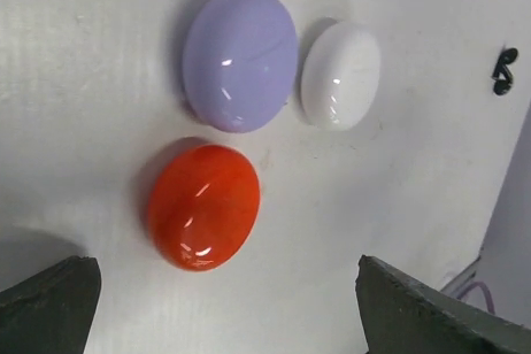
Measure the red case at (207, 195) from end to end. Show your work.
Real span ≈ 4.7 cm
Opposite edges: (173, 265), (231, 149)
Span in pixels = √((231 − 173)² + (265 − 149)²) = 130 px
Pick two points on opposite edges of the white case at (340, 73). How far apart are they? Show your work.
Real span ≈ 4.8 cm
Opposite edges: (323, 128), (357, 24)
Span in pixels = √((357 − 323)² + (128 − 24)²) = 109 px
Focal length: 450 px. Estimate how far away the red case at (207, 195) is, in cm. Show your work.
Distance = focal length × real span ÷ span in pixels = 450 × 4.7 ÷ 130 = 16.3 cm
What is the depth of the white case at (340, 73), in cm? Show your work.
Distance = focal length × real span ÷ span in pixels = 450 × 4.8 ÷ 109 = 19.8 cm
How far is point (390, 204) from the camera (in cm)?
33.8
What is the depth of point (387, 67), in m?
0.26
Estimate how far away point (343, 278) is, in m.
0.32
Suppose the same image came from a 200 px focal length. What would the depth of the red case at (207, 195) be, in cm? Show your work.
Distance = focal length × real span ÷ span in pixels = 200 × 4.7 ÷ 130 = 7.2 cm
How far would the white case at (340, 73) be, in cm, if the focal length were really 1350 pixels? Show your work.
Distance = focal length × real span ÷ span in pixels = 1350 × 4.8 ÷ 109 = 59.4 cm
